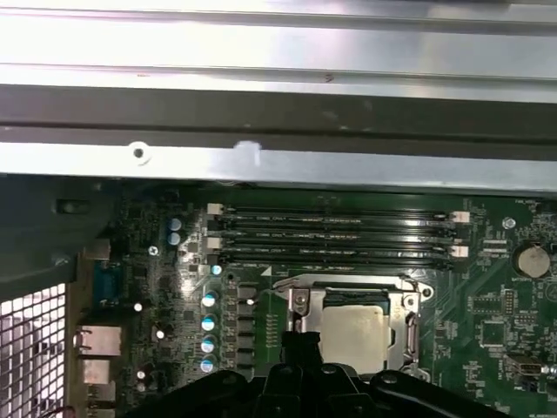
<question>Estimate the camera's range to the cover seen at column 357, row 286. A rough figure will do. Spell it out.</question>
<answer>Twenty-two centimetres.</answer>
<question>Who is nearer to the camera, the point at column 177, row 113 or the point at column 62, row 67?</question>
<answer>The point at column 177, row 113.</answer>
<question>Find out if the point at column 75, row 195 is farther than 6 centimetres from the camera</question>
<answer>Yes.</answer>
<question>Which is at a greater distance from the camera, the point at column 355, row 73 or the point at column 185, row 127?</question>
<answer>The point at column 355, row 73.</answer>
<question>Please tell me the depth of the point at column 546, row 239 as seen from the camera. A rough figure will do. Spell it out.</question>
<answer>Twenty-two centimetres.</answer>
